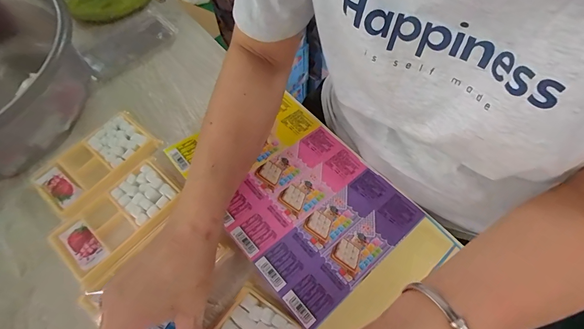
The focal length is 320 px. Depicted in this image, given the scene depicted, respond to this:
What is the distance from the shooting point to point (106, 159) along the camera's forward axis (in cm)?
37.4

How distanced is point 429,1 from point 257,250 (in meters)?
0.245

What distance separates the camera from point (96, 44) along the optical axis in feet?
1.588

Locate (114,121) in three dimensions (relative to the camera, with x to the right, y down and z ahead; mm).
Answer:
(-226, -55, 403)

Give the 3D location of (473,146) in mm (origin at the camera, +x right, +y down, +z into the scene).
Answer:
(125, -12, 218)

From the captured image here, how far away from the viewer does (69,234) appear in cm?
33.8

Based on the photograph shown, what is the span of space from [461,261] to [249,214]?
19.4cm

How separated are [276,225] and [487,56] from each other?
227 millimetres

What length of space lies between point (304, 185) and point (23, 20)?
1.595 ft

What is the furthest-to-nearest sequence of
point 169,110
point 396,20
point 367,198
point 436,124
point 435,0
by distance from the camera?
point 169,110
point 367,198
point 436,124
point 396,20
point 435,0

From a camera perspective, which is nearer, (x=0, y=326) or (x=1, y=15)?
(x=0, y=326)

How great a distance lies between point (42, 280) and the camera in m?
0.322

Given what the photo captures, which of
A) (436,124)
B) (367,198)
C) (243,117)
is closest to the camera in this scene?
(436,124)

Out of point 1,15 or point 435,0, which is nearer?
point 435,0

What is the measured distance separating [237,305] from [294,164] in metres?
0.158

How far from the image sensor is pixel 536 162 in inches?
7.58

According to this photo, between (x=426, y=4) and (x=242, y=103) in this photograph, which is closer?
(x=426, y=4)

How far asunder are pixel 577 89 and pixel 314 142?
0.855 ft

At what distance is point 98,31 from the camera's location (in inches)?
19.36

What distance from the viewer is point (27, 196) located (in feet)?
1.235

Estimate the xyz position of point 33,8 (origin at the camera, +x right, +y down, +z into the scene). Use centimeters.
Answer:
(-36.8, -22.2, 45.3)

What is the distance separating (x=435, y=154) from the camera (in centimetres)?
31.1

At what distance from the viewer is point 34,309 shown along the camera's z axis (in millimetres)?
313
